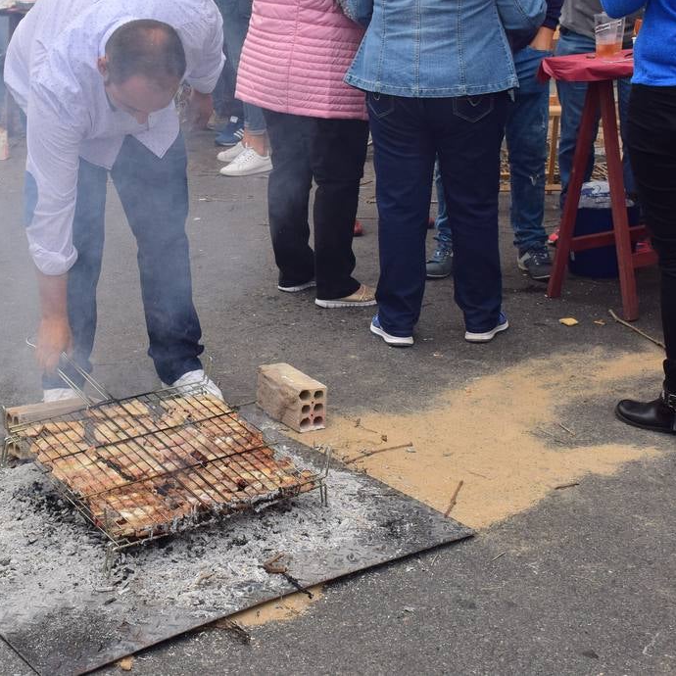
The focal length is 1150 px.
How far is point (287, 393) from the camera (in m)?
3.742
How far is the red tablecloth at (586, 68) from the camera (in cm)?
436.3
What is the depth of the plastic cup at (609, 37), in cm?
455.1
